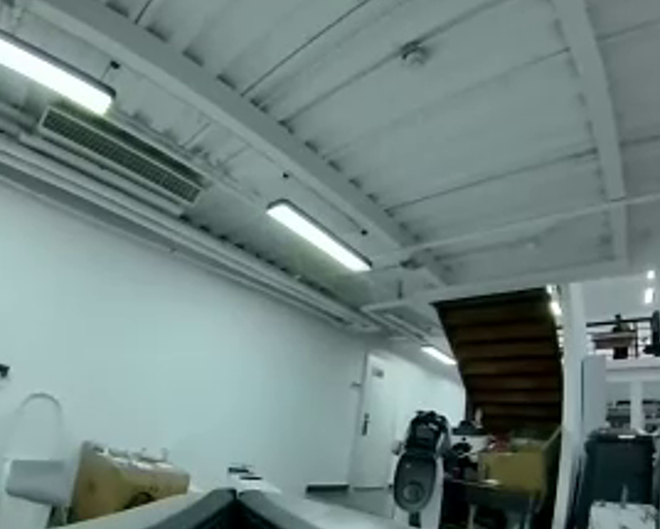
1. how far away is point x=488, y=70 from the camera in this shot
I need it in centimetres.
approx. 180.4 centimetres
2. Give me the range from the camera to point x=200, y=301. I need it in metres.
approx. 3.400 metres
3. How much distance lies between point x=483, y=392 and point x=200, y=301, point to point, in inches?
approx. 145.3 inches
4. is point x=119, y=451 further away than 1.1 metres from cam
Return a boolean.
true
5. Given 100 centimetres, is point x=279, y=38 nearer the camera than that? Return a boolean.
false
